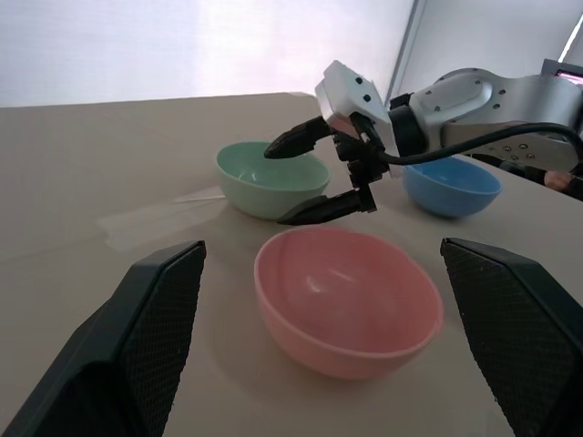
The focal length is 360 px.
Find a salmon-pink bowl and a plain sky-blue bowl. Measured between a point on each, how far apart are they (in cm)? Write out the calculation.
Salmon-pink bowl: at (349, 305), depth ~ 29.7 cm
Plain sky-blue bowl: at (454, 196), depth ~ 45.5 cm
Gap in the image plane ~ 18.8 cm
Depth gap = 45.5 - 29.7 = 15.8 cm
Total distance = sqrt(gap in the image plane**2 + depth gap**2) = sqrt(18.8**2 + 15.8**2) = 24.6 cm
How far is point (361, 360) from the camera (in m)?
0.205
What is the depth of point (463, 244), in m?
0.092
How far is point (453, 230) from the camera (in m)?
0.449
